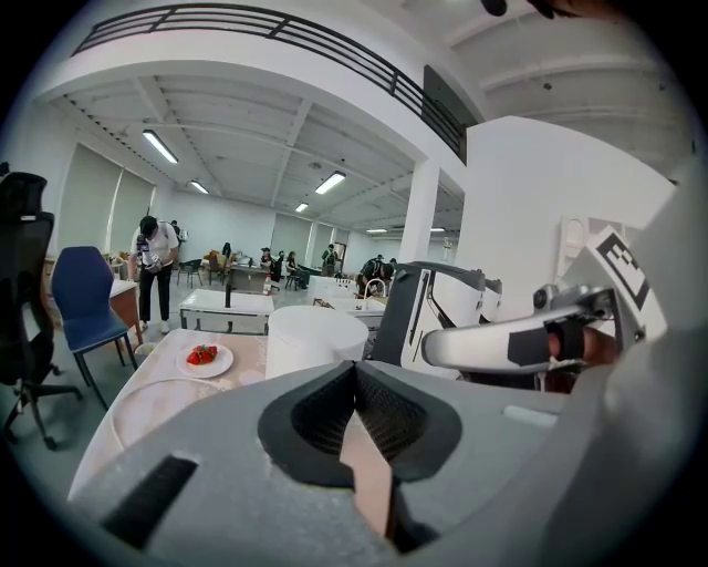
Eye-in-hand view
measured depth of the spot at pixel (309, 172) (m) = 3.1
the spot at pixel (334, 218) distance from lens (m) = 4.9
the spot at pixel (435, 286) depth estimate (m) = 1.1
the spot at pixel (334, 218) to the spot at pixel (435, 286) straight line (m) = 4.5
